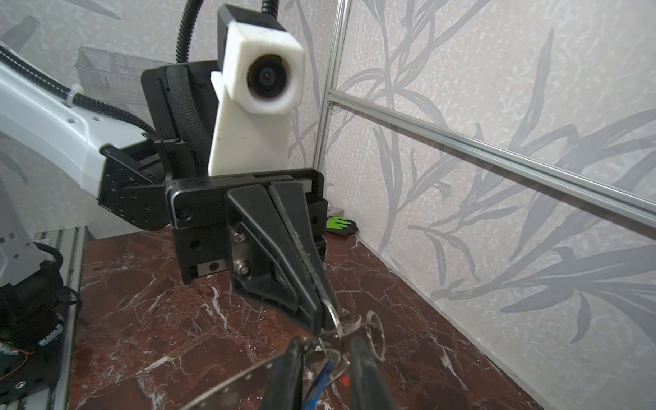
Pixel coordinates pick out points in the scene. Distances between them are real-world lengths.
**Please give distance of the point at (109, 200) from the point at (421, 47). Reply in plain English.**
Going straight from the point at (109, 200) to the point at (421, 47) covers 696 mm.

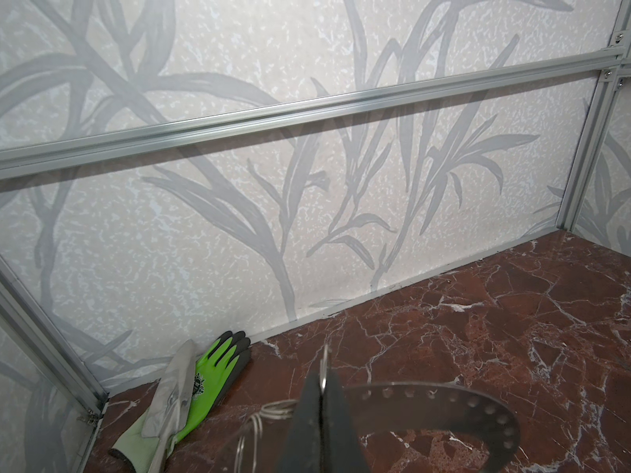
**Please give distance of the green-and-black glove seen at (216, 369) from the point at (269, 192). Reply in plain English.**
Going straight from the green-and-black glove seen at (216, 369) to the point at (269, 192) covers 309 mm.

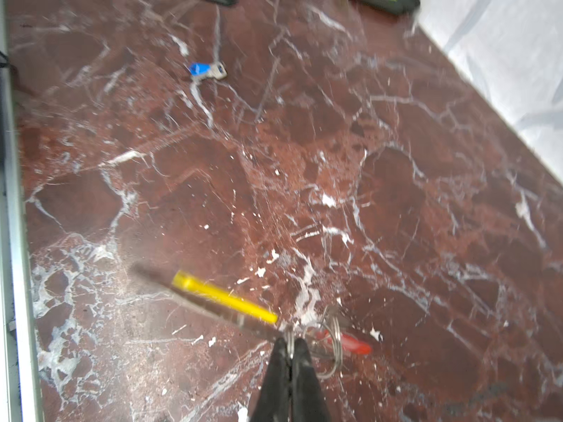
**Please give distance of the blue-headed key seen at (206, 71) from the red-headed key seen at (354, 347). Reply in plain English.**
Going straight from the blue-headed key seen at (206, 71) to the red-headed key seen at (354, 347) covers 415 mm.

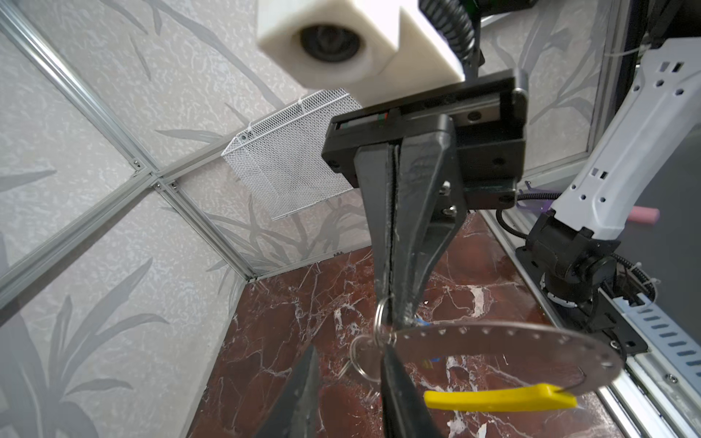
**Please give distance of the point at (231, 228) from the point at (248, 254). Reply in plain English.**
Going straight from the point at (231, 228) to the point at (248, 254) covers 107 mm.

